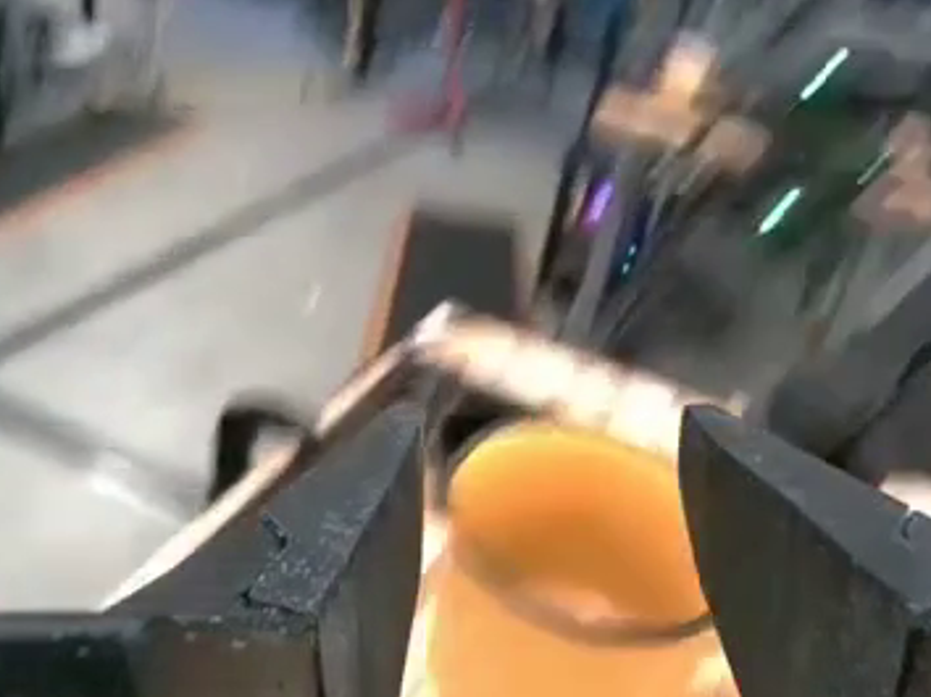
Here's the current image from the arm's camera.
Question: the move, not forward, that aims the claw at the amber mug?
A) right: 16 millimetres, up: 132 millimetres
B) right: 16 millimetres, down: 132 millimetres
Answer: B)

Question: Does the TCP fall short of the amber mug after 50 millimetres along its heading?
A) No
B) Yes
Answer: B)

